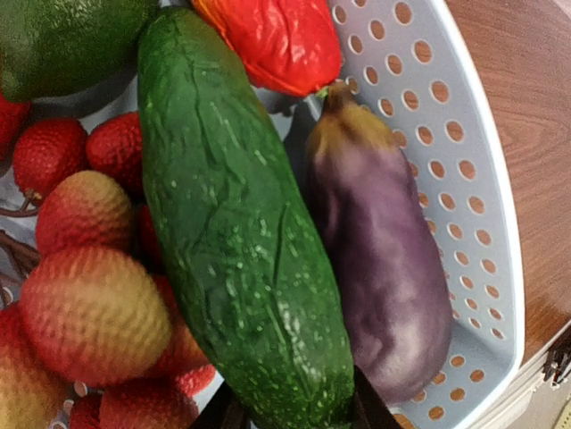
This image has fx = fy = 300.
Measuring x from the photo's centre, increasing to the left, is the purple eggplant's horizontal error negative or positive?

negative

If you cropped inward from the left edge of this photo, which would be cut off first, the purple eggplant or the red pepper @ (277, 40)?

the red pepper

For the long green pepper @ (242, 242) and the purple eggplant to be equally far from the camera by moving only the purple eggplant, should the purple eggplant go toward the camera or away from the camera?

toward the camera

